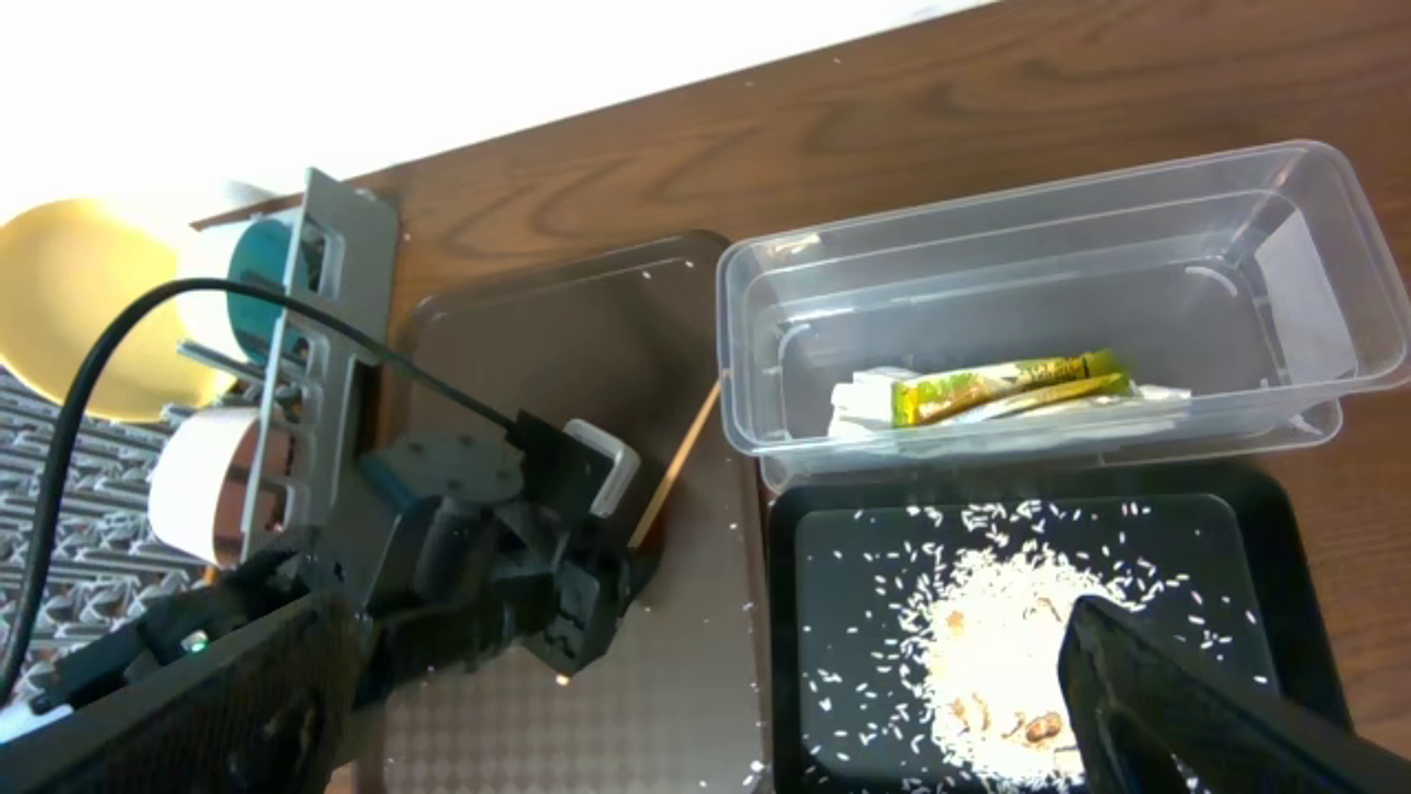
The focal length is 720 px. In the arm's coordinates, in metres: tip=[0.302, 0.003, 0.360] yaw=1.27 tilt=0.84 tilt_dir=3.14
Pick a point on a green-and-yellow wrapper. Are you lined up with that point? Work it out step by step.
Green-and-yellow wrapper: at (933, 398)
Spot straight below the gripper: (892, 668)
Offset right in the picture: about 0.039 m
Offset up in the picture: about 0.152 m
Picture right, in the arm's axes = (cos(yaw), sin(yaw)) = (cos(1.27), sin(1.27)) = (0.296, 0.955)
Picture up, in the arm's axes = (-sin(yaw), cos(yaw)) = (-0.955, 0.296)
Move = offset right * picture right + offset up * picture up = 0.039 * (0.296, 0.955) + 0.152 * (-0.955, 0.296) = (-0.134, 0.082) m
New position = tip + move = (0.302, 0.003) + (-0.134, 0.082) = (0.168, 0.085) m
Distance to move = sqrt((-0.134)^2 + 0.082^2) = 0.157 m
Lined up (within 0.02 m)? 0.157 >= 0.02, so no
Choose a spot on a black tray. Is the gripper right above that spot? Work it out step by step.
Black tray: at (1222, 499)
Spot straight below the gripper: (892, 668)
Offset right in the picture: about 0.186 m
Offset up in the picture: about 0.089 m
Picture right, in the arm's axes = (cos(yaw), sin(yaw)) = (cos(1.27), sin(1.27)) = (0.296, 0.955)
Picture up, in the arm's axes = (-sin(yaw), cos(yaw)) = (-0.955, 0.296)
Move = offset right * picture right + offset up * picture up = 0.186 * (0.296, 0.955) + 0.089 * (-0.955, 0.296) = (-0.030, 0.204) m
New position = tip + move = (0.302, 0.003) + (-0.030, 0.204) = (0.272, 0.207) m
Distance to move = sqrt((-0.030)^2 + 0.204^2) = 0.206 m
Lined up (within 0.02 m)? 0.206 >= 0.02, so no
